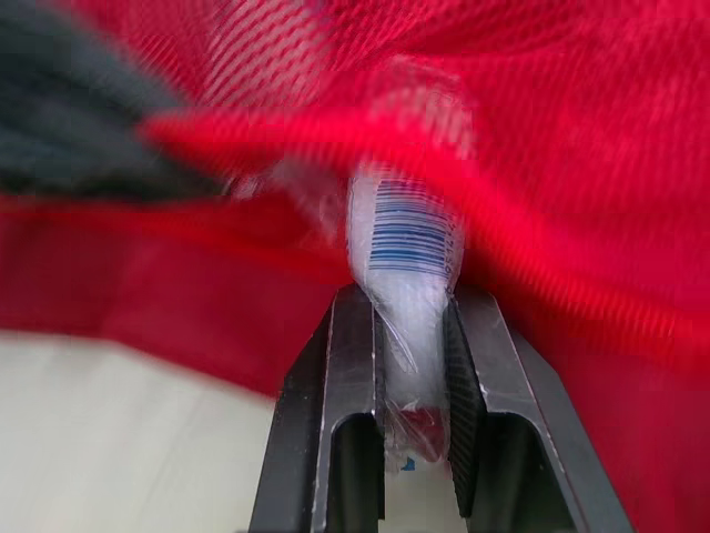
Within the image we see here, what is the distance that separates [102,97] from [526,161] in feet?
0.240

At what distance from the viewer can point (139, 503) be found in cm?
11.6

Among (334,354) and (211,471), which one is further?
(211,471)

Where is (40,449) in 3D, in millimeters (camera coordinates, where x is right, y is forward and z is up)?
(-93, 127, -55)

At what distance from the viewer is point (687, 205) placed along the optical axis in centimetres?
7.2

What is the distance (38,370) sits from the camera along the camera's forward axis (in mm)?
136

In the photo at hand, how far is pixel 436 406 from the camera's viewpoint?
70 millimetres

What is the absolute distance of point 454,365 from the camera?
6.8 cm

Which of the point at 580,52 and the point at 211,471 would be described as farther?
the point at 211,471

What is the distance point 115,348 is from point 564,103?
136 millimetres

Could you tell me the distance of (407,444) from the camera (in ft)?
0.235

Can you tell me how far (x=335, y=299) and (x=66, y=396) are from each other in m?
0.109

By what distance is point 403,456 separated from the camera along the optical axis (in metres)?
0.074

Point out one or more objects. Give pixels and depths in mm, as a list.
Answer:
- wrapped tube [406,238]: 73 mm

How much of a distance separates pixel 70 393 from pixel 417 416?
0.116m

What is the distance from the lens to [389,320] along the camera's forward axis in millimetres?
71

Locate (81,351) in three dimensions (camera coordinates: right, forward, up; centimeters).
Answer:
(-8.6, 13.5, -2.8)
